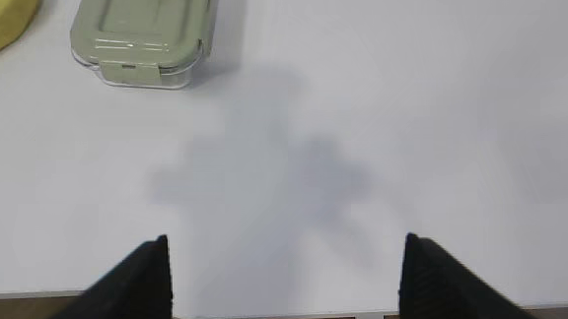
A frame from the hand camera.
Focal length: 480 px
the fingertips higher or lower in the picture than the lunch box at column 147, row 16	lower
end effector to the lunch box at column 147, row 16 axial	12.1 inches
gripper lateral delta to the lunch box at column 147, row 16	left by 4.1 inches
